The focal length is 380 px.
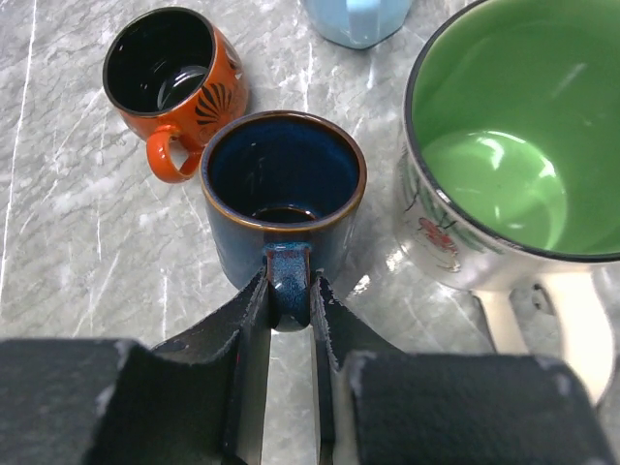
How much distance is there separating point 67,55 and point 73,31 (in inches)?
0.91

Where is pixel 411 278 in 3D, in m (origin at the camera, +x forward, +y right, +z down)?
(0.223, 0.060, 0.026)

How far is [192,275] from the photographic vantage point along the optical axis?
245 mm

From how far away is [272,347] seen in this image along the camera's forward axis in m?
0.227

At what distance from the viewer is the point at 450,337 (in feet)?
0.697

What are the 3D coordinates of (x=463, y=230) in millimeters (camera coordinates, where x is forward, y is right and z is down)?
(124, 51, -2)

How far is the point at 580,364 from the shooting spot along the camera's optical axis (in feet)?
0.389

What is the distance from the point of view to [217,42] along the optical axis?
0.699ft

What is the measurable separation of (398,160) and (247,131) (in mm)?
64

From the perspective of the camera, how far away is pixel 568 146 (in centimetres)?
19.8

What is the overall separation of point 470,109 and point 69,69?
1.002ft

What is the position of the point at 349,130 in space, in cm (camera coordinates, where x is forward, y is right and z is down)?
(25.2, 2.7, -6.9)

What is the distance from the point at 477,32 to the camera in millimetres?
141

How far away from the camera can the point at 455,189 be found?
224 millimetres

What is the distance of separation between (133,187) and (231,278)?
5.62 inches

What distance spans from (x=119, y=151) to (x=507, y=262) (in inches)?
10.39

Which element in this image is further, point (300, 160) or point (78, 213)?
point (78, 213)

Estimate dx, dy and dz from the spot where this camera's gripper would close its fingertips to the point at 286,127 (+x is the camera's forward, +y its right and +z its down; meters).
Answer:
(0.014, -0.004, -0.064)

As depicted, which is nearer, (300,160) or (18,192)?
(300,160)

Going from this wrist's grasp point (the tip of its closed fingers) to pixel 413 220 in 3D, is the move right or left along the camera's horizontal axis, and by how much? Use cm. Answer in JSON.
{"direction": "right", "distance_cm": 5.1}

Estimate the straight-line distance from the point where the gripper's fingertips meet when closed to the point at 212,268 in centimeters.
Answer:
11.0

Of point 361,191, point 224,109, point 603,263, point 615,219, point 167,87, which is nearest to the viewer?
point 603,263

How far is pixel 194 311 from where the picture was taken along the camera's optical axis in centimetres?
23.9

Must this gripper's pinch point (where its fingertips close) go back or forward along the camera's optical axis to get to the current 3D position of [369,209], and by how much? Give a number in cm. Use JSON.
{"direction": "forward", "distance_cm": 8.8}

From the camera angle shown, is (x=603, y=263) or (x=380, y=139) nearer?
(x=603, y=263)

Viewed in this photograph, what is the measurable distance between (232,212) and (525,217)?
0.172 meters

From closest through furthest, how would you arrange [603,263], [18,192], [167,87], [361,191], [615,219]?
[603,263] → [361,191] → [615,219] → [167,87] → [18,192]
